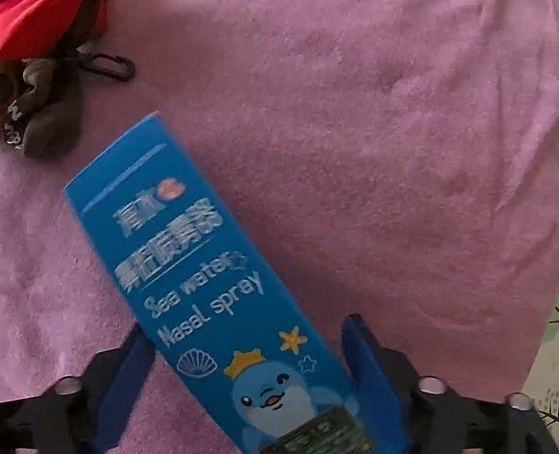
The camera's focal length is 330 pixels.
<question>Quick one: depth of the surface at (271, 434)?
[1] 0.091 meters
[2] 0.155 meters
[3] 0.053 meters</question>
<answer>1</answer>
<question>Quick one: depth of the wrinkly pink velvety bedspread at (359, 62)?
[1] 0.082 meters
[2] 0.155 meters</question>
<answer>2</answer>
<question>Quick one: depth of the surface at (138, 336)?
[1] 0.096 meters
[2] 0.030 meters
[3] 0.065 meters
[4] 0.045 meters</question>
<answer>1</answer>
<question>Quick one: depth of the surface at (316, 355)?
[1] 0.049 meters
[2] 0.095 meters
[3] 0.025 meters</question>
<answer>2</answer>
<question>Quick one: depth of the surface at (337, 98)?
[1] 0.153 meters
[2] 0.091 meters</question>
<answer>1</answer>
<question>Quick one: depth of the surface at (406, 192)?
[1] 0.148 meters
[2] 0.277 meters</question>
<answer>1</answer>
